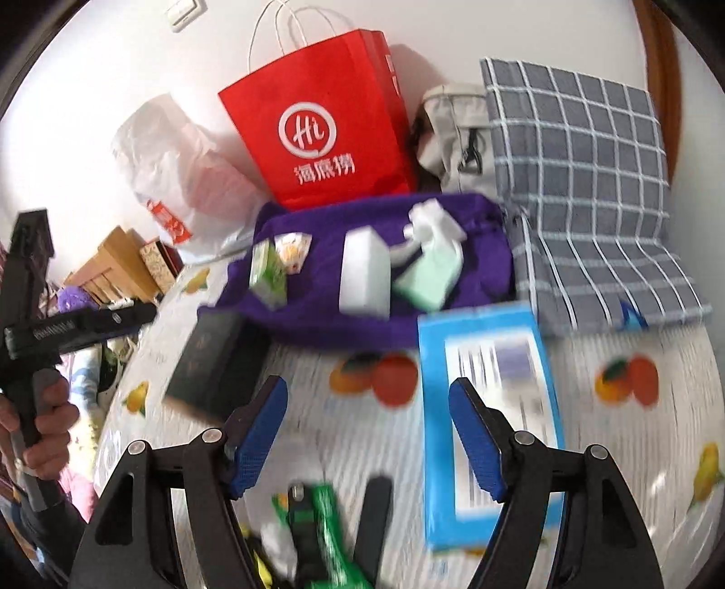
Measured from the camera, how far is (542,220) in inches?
10.21

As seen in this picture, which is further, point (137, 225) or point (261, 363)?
point (137, 225)

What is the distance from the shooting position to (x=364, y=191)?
1.257 ft

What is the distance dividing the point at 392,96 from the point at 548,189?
232 millimetres

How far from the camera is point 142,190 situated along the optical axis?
1.037 ft

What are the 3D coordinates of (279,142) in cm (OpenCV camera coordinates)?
(-12.8, -23.9, 33.6)

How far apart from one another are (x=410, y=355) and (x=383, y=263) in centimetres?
9.1

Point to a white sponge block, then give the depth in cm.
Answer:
(362, 276), 24.7 cm

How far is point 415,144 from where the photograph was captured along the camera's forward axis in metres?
0.361

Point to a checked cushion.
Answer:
[584,181]

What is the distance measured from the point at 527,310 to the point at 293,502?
23.4 cm

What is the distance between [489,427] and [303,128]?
0.389m

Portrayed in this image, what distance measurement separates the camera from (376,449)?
0.209 meters

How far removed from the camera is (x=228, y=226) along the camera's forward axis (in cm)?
41.5

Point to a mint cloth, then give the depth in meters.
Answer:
(431, 276), 0.262 meters

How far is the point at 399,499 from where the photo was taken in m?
0.177

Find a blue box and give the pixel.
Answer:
[490,403]

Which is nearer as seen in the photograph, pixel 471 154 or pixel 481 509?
pixel 481 509

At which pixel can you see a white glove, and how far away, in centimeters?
(431, 222), 25.8 centimeters

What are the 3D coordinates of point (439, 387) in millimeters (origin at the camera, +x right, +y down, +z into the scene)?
(45, 50, 169)

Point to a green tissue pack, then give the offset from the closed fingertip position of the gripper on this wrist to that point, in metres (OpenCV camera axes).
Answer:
(268, 271), offset (-0.119, -0.080, 0.183)

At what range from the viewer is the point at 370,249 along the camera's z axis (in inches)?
10.12
